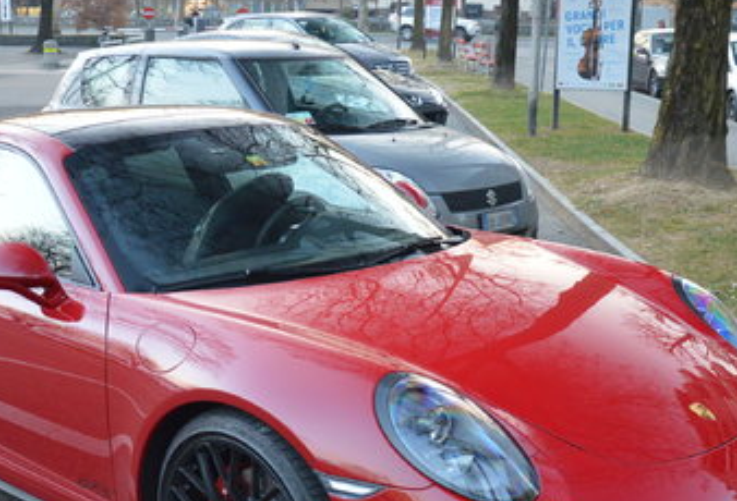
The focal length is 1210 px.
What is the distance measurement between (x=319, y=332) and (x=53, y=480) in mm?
1147

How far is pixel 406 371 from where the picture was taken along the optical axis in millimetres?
3138

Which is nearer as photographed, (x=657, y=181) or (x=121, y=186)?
(x=121, y=186)

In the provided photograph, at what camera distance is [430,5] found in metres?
58.9

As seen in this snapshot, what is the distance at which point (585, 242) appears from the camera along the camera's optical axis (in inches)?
389

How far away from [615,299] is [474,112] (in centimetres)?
1798

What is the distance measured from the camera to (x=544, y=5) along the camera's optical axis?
19.8m

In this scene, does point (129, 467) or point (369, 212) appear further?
point (369, 212)

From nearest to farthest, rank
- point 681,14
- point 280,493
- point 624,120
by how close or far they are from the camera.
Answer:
point 280,493, point 681,14, point 624,120

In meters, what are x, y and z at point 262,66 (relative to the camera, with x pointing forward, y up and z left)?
(9.39, 1.43, 0.82)

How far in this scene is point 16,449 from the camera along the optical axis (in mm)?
3953

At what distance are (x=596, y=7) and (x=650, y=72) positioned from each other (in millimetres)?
11056

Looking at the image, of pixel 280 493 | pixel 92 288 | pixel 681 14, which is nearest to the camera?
pixel 280 493

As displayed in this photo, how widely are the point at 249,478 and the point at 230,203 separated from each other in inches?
45.0

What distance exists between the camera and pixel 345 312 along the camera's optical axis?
3479mm

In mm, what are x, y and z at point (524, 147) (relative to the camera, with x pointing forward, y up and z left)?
(15810, 1342, -2024)

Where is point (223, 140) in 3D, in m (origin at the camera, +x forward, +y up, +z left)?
(4.39, 0.40, 0.53)

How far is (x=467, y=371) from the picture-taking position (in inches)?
127

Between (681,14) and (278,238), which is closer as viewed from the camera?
(278,238)

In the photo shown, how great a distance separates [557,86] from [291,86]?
8927 millimetres

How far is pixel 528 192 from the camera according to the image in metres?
8.61

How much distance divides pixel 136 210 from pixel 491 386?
140 cm

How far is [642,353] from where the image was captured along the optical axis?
3.60 m
